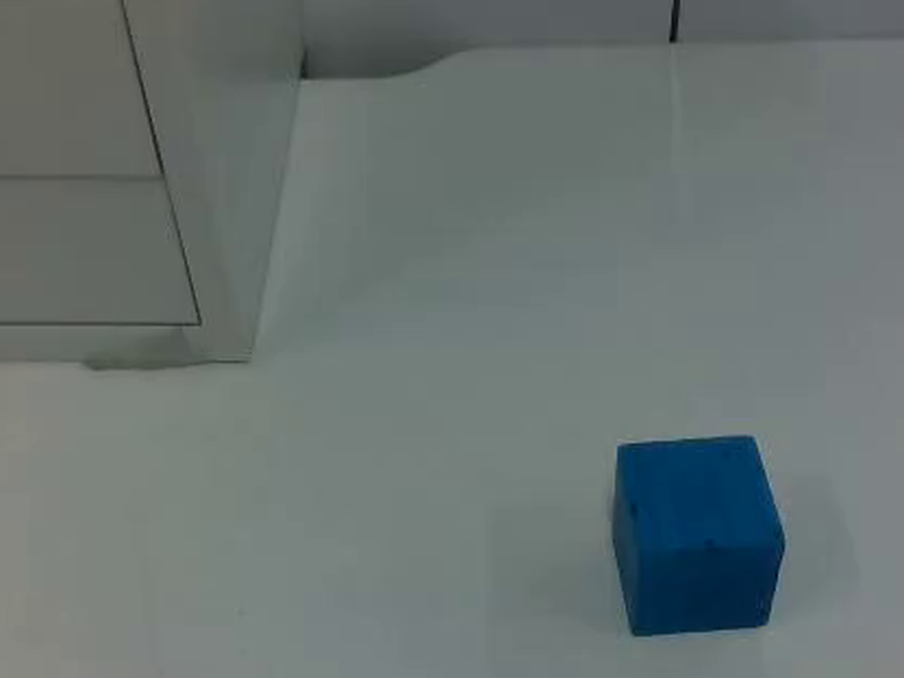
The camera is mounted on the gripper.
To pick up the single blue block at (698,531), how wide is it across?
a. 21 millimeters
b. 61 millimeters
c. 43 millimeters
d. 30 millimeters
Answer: b.
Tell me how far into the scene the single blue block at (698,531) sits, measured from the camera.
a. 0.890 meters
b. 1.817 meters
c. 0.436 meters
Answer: c.
